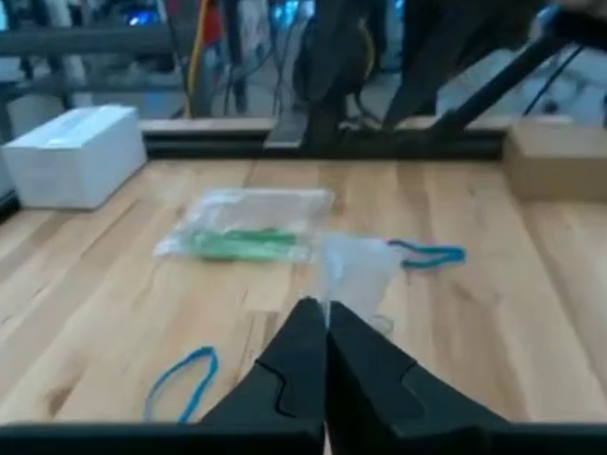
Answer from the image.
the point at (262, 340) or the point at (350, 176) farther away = the point at (350, 176)
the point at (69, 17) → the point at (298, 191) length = 115 in
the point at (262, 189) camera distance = 24 in
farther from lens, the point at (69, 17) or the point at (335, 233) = the point at (69, 17)
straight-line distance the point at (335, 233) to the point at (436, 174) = 7 in
